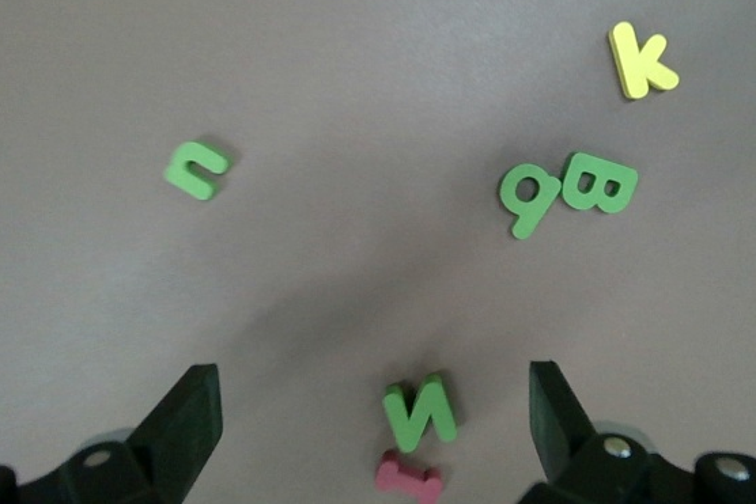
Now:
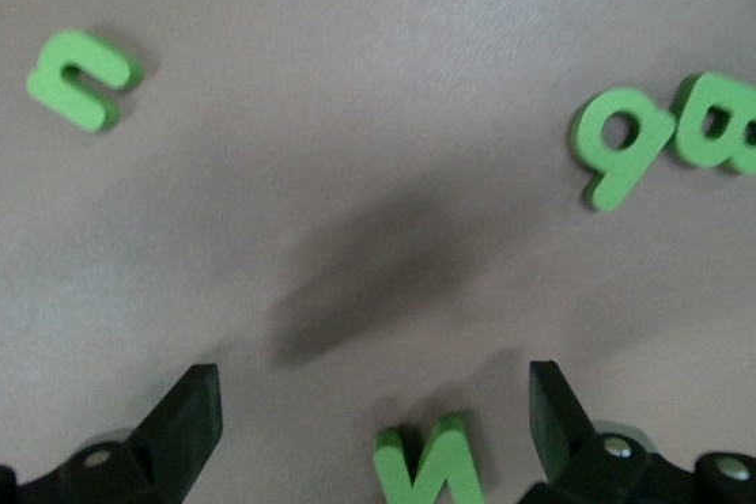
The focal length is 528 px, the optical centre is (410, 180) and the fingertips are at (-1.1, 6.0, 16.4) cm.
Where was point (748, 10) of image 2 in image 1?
[602, 112]
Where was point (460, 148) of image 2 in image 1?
[429, 201]
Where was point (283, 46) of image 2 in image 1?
[317, 142]
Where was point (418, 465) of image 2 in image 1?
[413, 406]
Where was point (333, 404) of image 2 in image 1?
[356, 368]
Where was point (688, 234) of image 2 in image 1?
[577, 252]
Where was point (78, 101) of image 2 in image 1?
[194, 182]
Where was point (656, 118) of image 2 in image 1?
[548, 182]
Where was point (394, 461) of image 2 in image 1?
[397, 403]
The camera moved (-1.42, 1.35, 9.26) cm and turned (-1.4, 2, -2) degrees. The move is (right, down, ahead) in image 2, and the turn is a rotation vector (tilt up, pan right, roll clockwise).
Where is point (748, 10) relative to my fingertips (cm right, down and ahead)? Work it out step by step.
Match in image 1: (602, 112)
Lens distortion: small
Corrected for the turn = (602, 112) rotated by (1.4, -2, 2) degrees = (584, 106)
Parallax in x = 584 − 748 = -164 px
Pixels from centre = 584 − 410 = 174 px
Depth = (focal length × move right − pixels from centre × move ahead) ÷ parallax = (528 × (-1.42) − 174 × 9.26) ÷ (-164) = (-749.76 − 1611.24) ÷ (-164) = -2361 ÷ (-164) = 14.4 cm
Right of the camera = (x − centre x) × depth ÷ focal length = (748 − 410) × 14.4 ÷ 528 = 9.2 cm
Down from the camera = (y − centre y) × depth ÷ focal length = (10 − 180) × 14.4 ÷ 528 = -4.6 cm
From the fingertips = (right, down, depth) − fingertips = (9.2, -4.6, 14.4) − (-1.1, 6.0, 16.4) = (10.3, -10.6, -2.0) cm
Is that point where the fingertips would close? no
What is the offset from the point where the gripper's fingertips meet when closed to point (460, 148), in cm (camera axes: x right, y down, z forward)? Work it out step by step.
Match in image 1: (429, 201)
Lens distortion: small
Corrected for the turn = (429, 201) rotated by (1.4, -2, 2) degrees = (410, 188)
Parallax in x = 410 − 460 = -50 px
Pixels from centre = 410 − 410 = 0 px
Depth = (focal length × move right − pixels from centre × move ahead) ÷ parallax = (528 × (-1.42) − 0 × 9.26) ÷ (-50) = (-749.76 − 0) ÷ (-50) = -749.76 ÷ (-50) = 15.0 cm
Right of the camera = (x − centre x) × depth ÷ focal length = (460 − 410) × 15.0 ÷ 528 = 1.4 cm
Down from the camera = (y − centre y) × depth ÷ focal length = (148 − 180) × 15.0 ÷ 528 = -0.9 cm
From the fingertips = (right, down, depth) − fingertips = (1.4, -0.9, 15.0) − (-1.1, 6.0, 16.4) = (2.5, -6.9, -1.4) cm
Is that point where the fingertips would close? no
